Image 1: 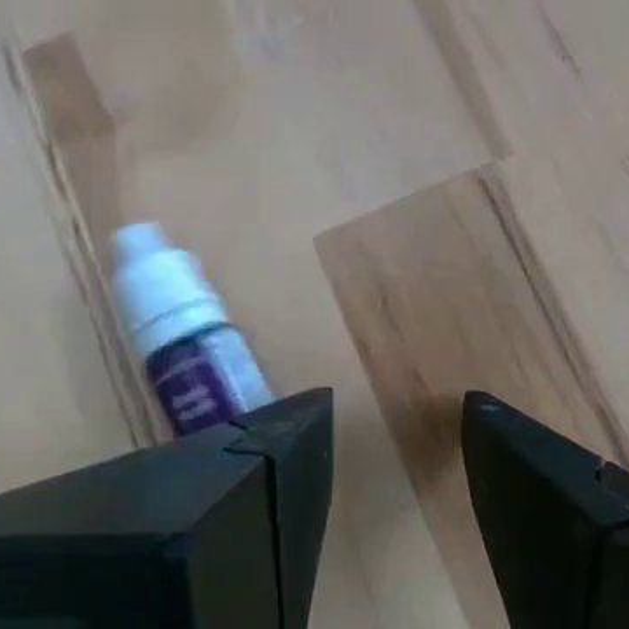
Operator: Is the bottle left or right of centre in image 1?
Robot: left
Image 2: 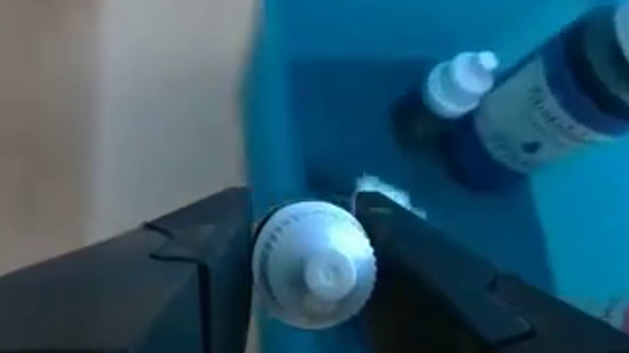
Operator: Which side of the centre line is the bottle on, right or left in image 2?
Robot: right
